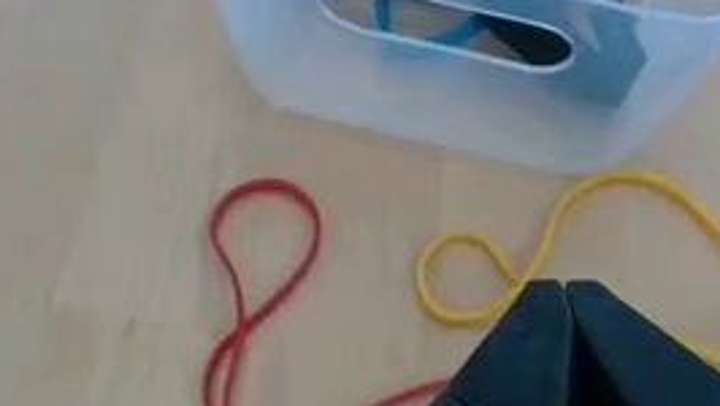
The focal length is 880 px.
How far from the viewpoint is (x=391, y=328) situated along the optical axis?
22.7cm

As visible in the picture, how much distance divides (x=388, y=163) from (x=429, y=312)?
0.046 m

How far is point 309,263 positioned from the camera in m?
0.234

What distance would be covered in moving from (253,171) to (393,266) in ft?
0.157

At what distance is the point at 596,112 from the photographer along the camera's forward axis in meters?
0.230

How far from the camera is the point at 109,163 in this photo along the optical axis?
0.809 feet

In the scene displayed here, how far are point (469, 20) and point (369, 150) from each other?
0.055 metres

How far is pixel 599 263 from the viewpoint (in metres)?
0.237

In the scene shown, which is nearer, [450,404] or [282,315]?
[450,404]

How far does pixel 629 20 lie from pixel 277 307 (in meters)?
0.113

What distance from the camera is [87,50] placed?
0.264 m

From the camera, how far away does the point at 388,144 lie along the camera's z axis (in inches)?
9.95

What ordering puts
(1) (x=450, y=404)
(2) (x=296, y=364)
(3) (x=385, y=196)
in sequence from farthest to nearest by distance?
(3) (x=385, y=196) → (2) (x=296, y=364) → (1) (x=450, y=404)

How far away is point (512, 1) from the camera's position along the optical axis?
0.602ft

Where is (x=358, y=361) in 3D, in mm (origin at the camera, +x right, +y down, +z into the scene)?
(0, 40, 223)

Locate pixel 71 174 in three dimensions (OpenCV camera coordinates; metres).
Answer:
(-0.077, -0.008, 0.245)

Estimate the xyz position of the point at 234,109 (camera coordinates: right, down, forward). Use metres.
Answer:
(-0.035, -0.027, 0.257)

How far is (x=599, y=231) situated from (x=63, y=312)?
0.142 m

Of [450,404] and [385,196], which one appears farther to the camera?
[385,196]

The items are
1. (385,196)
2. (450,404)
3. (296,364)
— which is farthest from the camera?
(385,196)

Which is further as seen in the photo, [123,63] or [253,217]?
[123,63]

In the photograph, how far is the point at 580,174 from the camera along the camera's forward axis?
251 mm

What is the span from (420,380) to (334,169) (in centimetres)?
6.4
